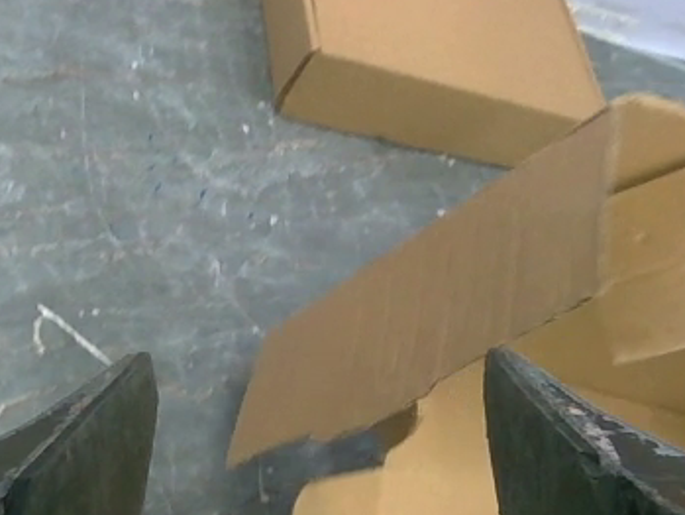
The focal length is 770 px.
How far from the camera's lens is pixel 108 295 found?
39.8cm

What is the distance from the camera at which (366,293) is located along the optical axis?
0.266m

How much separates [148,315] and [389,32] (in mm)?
253

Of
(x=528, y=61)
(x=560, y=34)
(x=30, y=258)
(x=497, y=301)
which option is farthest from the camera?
(x=560, y=34)

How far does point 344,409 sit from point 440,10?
394 millimetres

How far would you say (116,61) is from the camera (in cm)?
47.6

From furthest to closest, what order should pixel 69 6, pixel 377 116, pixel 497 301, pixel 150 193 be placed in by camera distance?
1. pixel 377 116
2. pixel 69 6
3. pixel 150 193
4. pixel 497 301

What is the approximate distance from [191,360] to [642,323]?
0.816ft

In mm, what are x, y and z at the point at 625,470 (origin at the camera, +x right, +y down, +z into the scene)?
(32, 24, 87)

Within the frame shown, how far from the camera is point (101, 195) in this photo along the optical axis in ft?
1.393

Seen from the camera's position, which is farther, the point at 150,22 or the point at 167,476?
the point at 150,22

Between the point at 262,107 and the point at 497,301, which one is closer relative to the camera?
the point at 497,301

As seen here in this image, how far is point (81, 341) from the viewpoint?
1.244 feet

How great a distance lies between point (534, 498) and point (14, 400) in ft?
0.985

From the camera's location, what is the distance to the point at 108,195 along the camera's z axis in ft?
1.400

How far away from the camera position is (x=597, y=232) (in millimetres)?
181

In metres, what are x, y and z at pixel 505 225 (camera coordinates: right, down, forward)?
(0.044, -0.009, 0.211)

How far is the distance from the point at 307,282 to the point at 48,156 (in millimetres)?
164

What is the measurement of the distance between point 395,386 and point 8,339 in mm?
223

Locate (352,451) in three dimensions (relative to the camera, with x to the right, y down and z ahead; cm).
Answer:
(0.5, 10.7, 42.3)

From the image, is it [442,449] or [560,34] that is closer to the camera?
[442,449]

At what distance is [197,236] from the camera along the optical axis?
1.451 ft

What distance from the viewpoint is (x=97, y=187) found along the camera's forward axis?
42.5 centimetres
